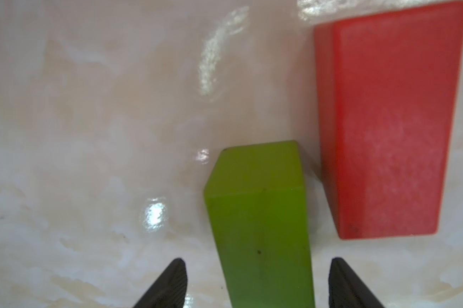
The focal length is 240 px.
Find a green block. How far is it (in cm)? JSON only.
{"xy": [255, 197], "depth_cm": 6.7}
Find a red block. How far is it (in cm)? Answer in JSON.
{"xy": [388, 58], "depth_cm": 5.5}
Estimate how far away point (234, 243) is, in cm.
7.3
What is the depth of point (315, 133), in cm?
9.2
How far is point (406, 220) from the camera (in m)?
0.070
